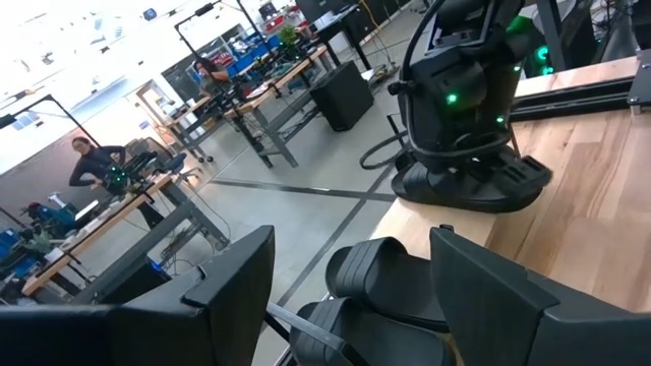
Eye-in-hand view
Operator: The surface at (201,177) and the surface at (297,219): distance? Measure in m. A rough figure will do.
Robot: 2.9
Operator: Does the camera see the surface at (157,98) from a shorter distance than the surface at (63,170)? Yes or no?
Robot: no
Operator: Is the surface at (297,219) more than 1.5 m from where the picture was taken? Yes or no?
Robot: yes
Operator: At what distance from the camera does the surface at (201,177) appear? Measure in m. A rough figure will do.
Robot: 5.1
